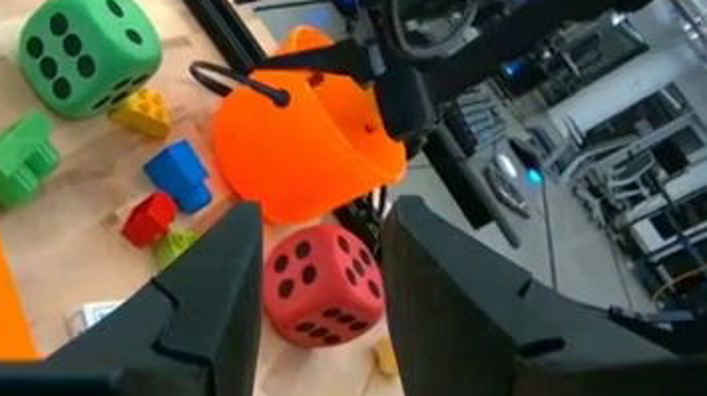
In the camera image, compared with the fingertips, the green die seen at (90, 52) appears higher.
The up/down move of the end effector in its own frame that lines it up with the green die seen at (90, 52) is 64 millimeters down.
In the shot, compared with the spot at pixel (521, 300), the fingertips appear higher.
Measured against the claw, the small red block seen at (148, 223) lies left.
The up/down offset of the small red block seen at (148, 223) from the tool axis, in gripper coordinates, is 184 millimeters down.
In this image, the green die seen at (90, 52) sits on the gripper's left.
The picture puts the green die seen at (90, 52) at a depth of 468 millimeters.
